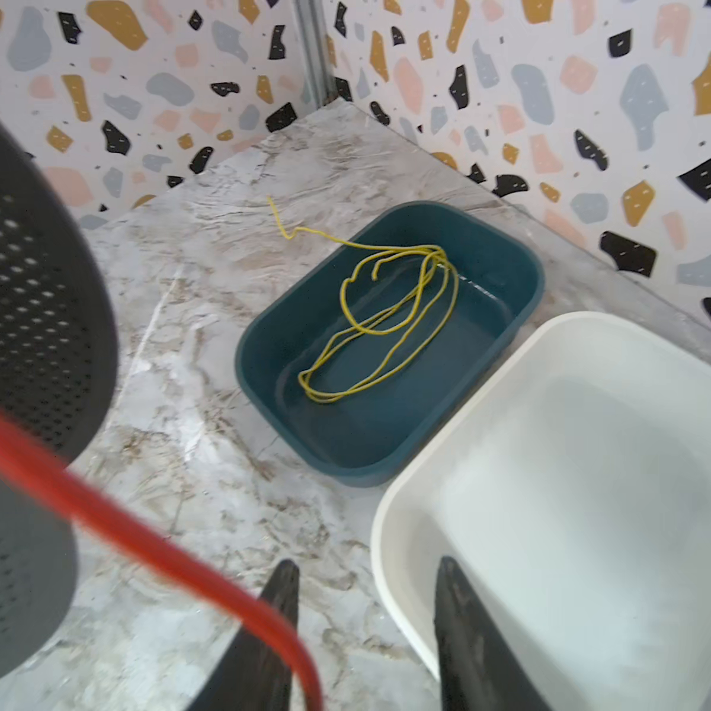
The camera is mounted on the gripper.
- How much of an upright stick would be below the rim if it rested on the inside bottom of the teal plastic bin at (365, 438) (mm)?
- around 63 mm
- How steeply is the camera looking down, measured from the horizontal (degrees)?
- around 56 degrees
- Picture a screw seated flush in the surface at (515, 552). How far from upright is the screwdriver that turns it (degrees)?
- around 0 degrees
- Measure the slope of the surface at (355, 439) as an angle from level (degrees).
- around 1 degree
